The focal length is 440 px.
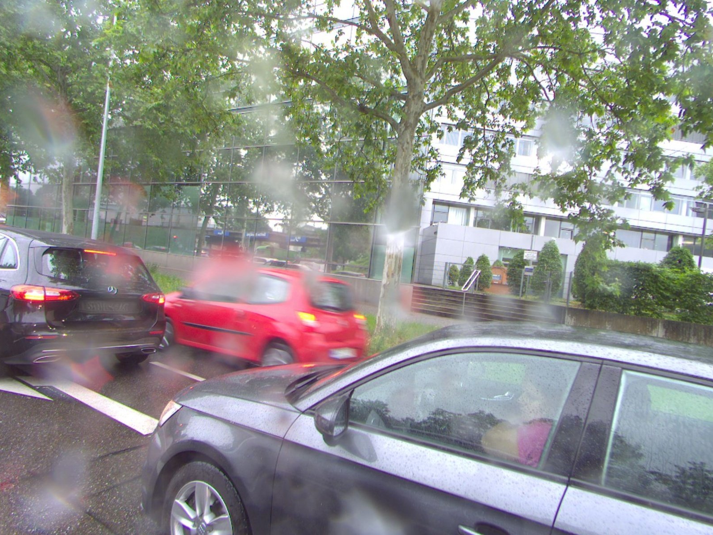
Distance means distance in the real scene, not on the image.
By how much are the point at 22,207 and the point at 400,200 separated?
44448 mm

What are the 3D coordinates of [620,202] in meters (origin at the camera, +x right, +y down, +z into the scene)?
(4.93, -1.17, 8.16)

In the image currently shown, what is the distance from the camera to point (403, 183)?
9.78 m

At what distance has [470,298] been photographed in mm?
19082

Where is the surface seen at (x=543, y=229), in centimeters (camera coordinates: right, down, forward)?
(1921, -370, 4481)

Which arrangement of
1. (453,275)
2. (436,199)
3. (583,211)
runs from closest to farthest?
(583,211) → (453,275) → (436,199)

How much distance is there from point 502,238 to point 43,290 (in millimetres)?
37085

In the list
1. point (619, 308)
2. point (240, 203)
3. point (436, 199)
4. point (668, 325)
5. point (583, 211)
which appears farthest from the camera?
point (436, 199)

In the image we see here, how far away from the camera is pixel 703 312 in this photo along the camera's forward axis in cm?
1406

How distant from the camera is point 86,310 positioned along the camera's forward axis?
15.4ft

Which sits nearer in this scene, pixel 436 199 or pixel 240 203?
pixel 240 203

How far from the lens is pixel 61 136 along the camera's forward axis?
1857 cm

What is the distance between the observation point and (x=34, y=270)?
4445 mm

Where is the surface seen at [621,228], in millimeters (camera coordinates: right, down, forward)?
(5154, -723, 8487)

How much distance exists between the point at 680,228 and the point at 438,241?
27597 millimetres

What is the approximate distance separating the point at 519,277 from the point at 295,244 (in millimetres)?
11907

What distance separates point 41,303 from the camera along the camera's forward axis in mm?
4357

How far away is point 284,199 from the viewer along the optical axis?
111 ft

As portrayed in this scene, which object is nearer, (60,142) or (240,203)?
(60,142)

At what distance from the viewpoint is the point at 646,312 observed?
55.8ft

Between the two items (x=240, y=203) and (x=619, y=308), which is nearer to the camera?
(x=619, y=308)

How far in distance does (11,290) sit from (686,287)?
1750 cm

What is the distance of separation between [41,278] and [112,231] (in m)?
50.9
